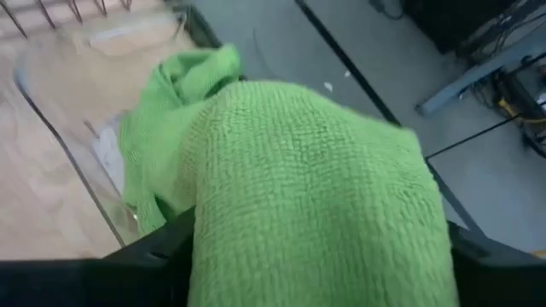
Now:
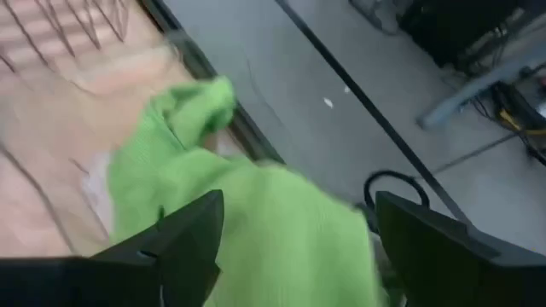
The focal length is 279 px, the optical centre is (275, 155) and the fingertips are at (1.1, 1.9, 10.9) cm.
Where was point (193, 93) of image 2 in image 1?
[199, 60]
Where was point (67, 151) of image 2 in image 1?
[79, 113]
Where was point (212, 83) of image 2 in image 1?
[218, 51]
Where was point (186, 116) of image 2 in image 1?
[192, 79]
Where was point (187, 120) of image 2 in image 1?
[193, 84]
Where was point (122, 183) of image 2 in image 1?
[134, 141]
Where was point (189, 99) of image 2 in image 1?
[196, 65]
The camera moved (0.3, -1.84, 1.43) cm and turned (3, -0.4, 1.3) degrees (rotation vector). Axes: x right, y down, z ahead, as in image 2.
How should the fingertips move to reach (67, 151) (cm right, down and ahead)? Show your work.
Same point in image 1: (79, 113)
Lens distortion: small
Without the rotation = (79, 113) rotated by (-3, 0.4, -1.3) degrees = (82, 132)
Parallax in y = 132 - 151 = -19 px
Pixels from centre = 132 - 155 = -23 px
Depth = (focal length × move down - pixels from centre × move ahead) / parallax = (279 × (-1.84) - (-23) × 1.43) / (-19) = (-513.36 - (-32.89)) / (-19) = -480.47 / (-19) = 25.3 cm
Right of the camera ≈ -19.1 cm
Down from the camera ≈ -0.4 cm
Offset = (right, down, depth) - fingertips = (-19.1, -0.4, 25.3) - (1.1, 1.9, 10.9) = (-20.2, -2.3, 14.4) cm
Between the fingers? no
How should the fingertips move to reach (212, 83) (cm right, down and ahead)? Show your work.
Same point in image 1: (218, 51)
Lens distortion: small, but the shift is too small to rely on once the turn is undone
Estimated depth ≈ 23.3 cm
Right of the camera = (x - centre x) × depth / focal length = (212 - 275) × 23.3 / 279 = -5.3 cm
Down from the camera = (y - centre y) × depth / focal length = (83 - 155) × 23.3 / 279 = -6.0 cm
Offset = (right, down, depth) - fingertips = (-5.3, -6.0, 23.3) - (1.1, 1.9, 10.9) = (-6.4, -7.9, 12.4) cm
Between the fingers? no
